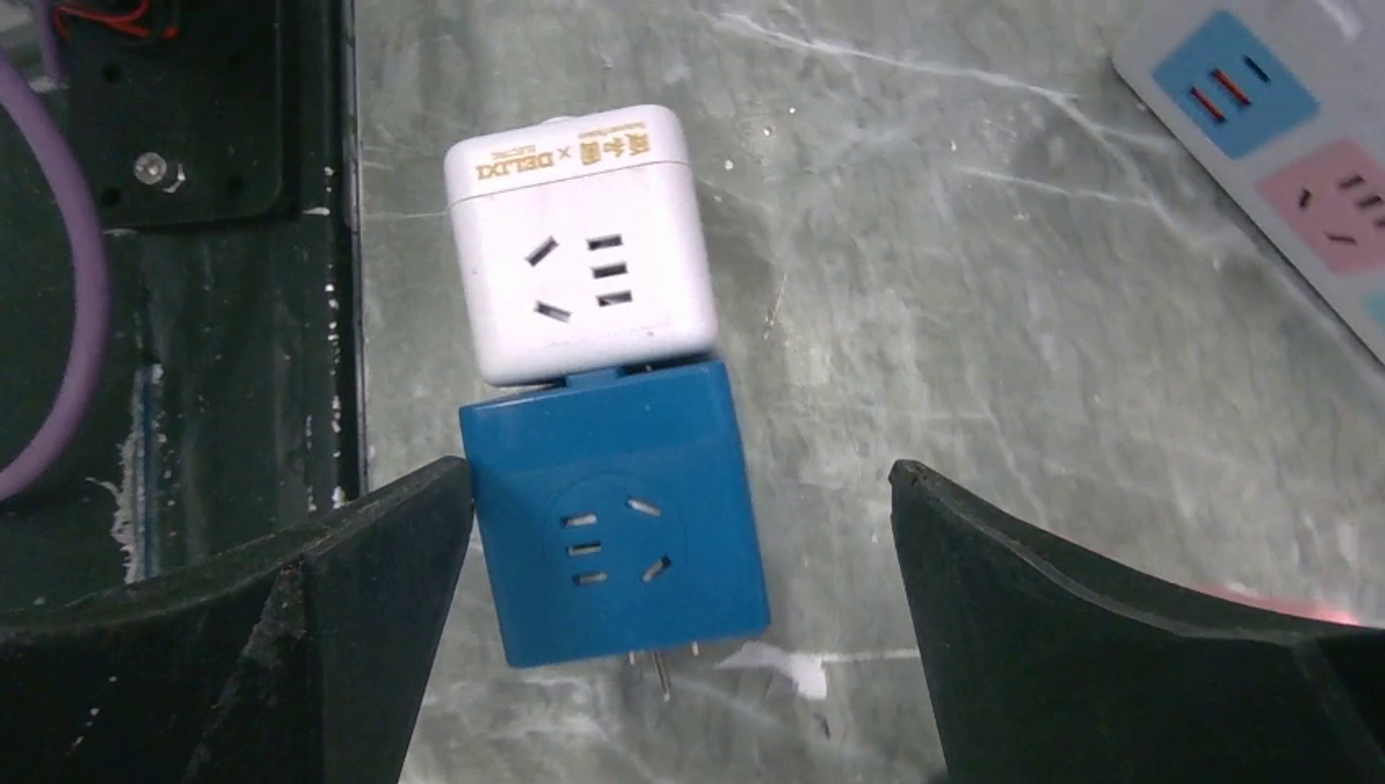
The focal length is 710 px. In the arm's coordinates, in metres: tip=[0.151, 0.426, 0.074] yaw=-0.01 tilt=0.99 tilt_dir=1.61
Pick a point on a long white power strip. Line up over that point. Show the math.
Long white power strip: at (1256, 72)
Where the gripper would land: (678, 477)
Offset right in the picture ≈ 0.139 m
Offset up in the picture ≈ 0.098 m
Picture right, in the arm's axes = (cos(yaw), sin(yaw)) = (cos(-0.01), sin(-0.01)) = (1.000, -0.010)
Picture up, in the arm's axes = (-sin(yaw), cos(yaw)) = (0.010, 1.000)
Move = offset right × picture right + offset up × picture up = 0.139 × (1.000, -0.010) + 0.098 × (0.010, 1.000) = (0.140, 0.097) m
New position = tip + move = (0.151, 0.426) + (0.140, 0.097) = (0.291, 0.523) m
Distance to move = √(0.140² + 0.097²) = 0.170 m
Lined up before the move (within 0.02 m)? 0.170 ≥ 0.02, so no
